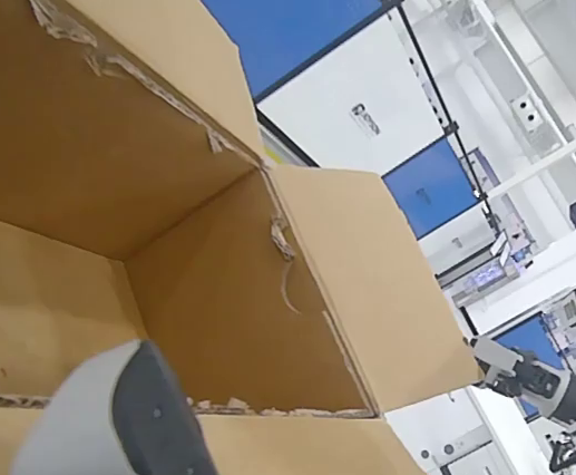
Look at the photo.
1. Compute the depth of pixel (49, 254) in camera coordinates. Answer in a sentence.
I'd say 45.1 cm.
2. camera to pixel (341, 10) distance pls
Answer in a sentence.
It's roughly 315.8 cm from the lens.
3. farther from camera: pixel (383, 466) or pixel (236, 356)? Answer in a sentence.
Pixel (236, 356) lies farther out.
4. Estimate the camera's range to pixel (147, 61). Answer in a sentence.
Pixel (147, 61) sits about 37.7 cm away.
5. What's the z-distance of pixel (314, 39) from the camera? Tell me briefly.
326.6 cm, roughly.
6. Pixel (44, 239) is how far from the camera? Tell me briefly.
Around 45.7 cm.
